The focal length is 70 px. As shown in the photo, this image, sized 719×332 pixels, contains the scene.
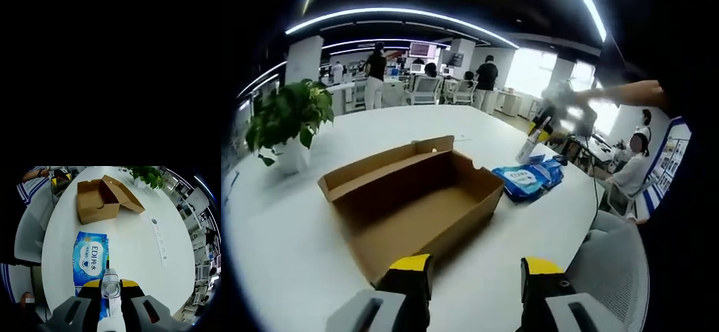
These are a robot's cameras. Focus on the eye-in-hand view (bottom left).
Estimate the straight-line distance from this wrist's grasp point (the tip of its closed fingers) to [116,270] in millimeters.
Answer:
128

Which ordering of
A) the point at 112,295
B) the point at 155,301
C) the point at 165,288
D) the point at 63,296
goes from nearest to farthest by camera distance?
the point at 155,301
the point at 112,295
the point at 63,296
the point at 165,288

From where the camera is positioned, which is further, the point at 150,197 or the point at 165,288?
the point at 150,197

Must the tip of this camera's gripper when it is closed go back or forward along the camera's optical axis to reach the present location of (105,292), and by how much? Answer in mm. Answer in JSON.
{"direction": "back", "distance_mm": 43}

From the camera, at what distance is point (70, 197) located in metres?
0.339

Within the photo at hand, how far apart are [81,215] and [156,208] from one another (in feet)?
1.651

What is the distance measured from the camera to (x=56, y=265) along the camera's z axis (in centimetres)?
22.7

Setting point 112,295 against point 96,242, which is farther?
point 96,242

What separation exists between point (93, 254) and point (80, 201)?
0.324 m

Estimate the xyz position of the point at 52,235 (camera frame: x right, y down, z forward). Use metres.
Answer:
(-0.275, -0.057, 0.257)

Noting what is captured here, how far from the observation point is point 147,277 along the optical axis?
258 mm

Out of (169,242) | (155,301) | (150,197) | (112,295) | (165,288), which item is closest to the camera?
(155,301)

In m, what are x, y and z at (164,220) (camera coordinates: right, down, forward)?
(0.357, -0.184, 0.371)

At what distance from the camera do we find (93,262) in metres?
0.217

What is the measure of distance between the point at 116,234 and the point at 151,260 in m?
0.192

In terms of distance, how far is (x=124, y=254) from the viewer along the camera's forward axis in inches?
10.74

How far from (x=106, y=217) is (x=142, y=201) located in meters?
0.318

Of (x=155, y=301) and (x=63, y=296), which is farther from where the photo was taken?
(x=63, y=296)

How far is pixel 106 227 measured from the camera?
0.296 metres

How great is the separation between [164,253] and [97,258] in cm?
32.9

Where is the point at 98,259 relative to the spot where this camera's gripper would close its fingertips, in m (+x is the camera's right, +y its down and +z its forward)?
(-0.049, -0.020, 0.095)

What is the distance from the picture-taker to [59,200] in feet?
1.072

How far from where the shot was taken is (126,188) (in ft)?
1.162

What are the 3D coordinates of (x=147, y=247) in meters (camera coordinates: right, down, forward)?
(0.165, -0.002, 0.295)

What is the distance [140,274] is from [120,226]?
0.220m

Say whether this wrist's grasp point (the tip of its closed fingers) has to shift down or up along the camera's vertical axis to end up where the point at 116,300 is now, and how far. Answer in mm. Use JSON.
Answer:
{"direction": "down", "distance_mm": 139}

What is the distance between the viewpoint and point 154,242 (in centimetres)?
30.6
